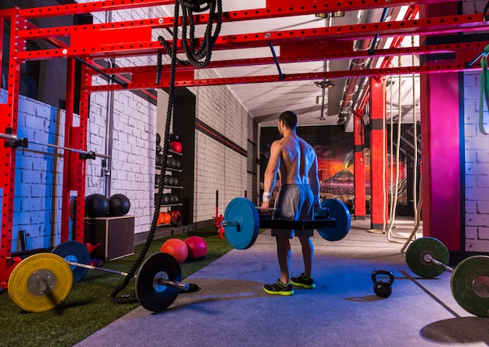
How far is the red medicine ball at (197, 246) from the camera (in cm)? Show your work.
Opposite edges: (196, 236), (196, 260)
Physical span ≈ 28.3 cm
Apparent span = 260 − 236 = 24 px
Focal length ≈ 340 px
Distance = focal length × physical span / apparent span = 340 × 28.3 / 24 = 400.9 cm
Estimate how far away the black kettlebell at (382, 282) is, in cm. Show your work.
Opposite edges: (382, 269), (382, 298)
Physical span ≈ 21.7 cm
Apparent span = 298 − 269 = 29 px
Distance = focal length × physical span / apparent span = 340 × 21.7 / 29 = 254.4 cm
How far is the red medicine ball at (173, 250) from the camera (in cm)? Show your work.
Opposite edges: (163, 243), (187, 258)
Physical span ≈ 29.9 cm
Apparent span = √((187 − 163)² + (258 − 243)²) = 28 px
Distance = focal length × physical span / apparent span = 340 × 29.9 / 28 = 363.1 cm
